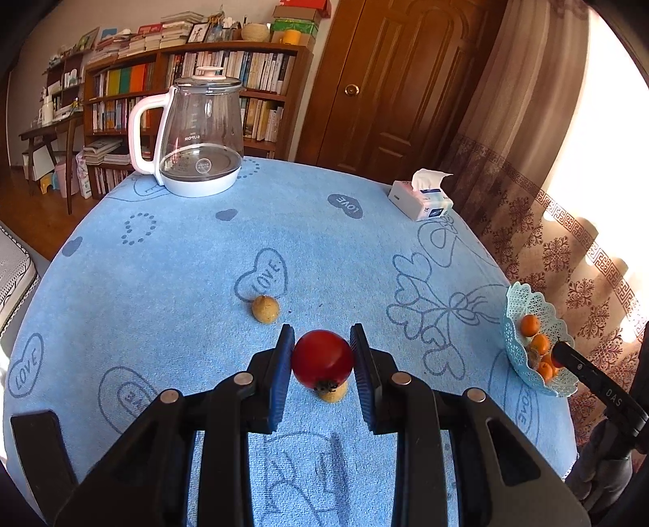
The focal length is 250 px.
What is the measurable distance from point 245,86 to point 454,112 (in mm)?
1115

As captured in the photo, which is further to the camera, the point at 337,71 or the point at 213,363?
the point at 337,71

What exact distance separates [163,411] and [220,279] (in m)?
0.21

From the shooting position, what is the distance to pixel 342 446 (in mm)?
167

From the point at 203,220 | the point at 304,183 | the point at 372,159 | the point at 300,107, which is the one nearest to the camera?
the point at 203,220

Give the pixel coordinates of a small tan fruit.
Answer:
(334,392)

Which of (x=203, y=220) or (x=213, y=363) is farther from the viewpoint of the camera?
(x=203, y=220)

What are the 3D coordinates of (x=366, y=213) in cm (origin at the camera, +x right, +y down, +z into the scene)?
(8.0, -9.7, 44.0)

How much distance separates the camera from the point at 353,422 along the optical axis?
0.18 m

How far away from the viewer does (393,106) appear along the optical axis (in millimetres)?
1101

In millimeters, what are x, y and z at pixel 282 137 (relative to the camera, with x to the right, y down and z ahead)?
(-198, -642, 1104)

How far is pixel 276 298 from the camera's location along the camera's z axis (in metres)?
0.26

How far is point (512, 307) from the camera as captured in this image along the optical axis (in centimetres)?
33.1

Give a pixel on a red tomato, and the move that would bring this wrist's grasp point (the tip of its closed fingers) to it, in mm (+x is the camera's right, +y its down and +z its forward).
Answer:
(323, 358), offset (1, 4, -29)

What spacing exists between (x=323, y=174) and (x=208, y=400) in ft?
1.68

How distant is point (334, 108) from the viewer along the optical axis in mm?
1149

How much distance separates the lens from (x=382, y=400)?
71mm

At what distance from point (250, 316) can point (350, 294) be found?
121 mm

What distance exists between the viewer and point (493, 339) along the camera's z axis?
0.965ft

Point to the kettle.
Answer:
[199, 134]
